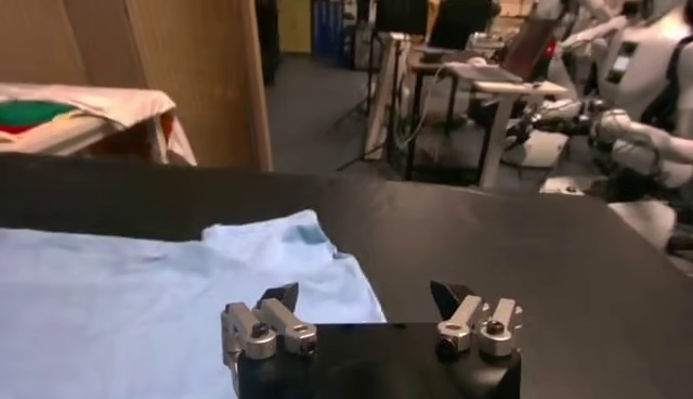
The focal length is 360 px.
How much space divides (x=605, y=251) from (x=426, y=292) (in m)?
0.278

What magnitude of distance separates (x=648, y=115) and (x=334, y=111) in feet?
9.661

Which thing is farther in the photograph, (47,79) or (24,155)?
(47,79)

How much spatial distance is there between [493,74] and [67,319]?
1725mm

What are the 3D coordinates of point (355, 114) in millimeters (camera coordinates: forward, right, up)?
(3842, 72, 982)

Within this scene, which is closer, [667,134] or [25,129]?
[25,129]

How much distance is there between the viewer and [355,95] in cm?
451.4

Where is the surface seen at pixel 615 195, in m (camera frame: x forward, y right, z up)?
(1.777, 1.343, 0.050)

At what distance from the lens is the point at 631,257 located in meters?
0.478

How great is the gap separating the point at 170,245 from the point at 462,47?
10.001ft

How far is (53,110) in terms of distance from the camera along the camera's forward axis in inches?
35.89

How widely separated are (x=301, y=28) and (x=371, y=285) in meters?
6.864

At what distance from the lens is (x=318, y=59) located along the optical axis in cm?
665.8

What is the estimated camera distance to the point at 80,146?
0.919 meters

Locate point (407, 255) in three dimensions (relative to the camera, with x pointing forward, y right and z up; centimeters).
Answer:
(47.2, 7.8, -6.6)

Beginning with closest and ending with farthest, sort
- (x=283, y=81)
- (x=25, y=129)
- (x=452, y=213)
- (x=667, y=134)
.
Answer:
(x=452, y=213) < (x=25, y=129) < (x=667, y=134) < (x=283, y=81)

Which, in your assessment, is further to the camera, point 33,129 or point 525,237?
point 33,129

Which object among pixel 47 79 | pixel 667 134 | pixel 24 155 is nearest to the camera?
pixel 24 155

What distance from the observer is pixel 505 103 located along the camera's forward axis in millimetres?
1551

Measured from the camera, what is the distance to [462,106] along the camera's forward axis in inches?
153.88

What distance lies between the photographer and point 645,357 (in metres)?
0.344

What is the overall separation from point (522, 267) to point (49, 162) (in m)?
0.871

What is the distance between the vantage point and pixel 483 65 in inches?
70.31
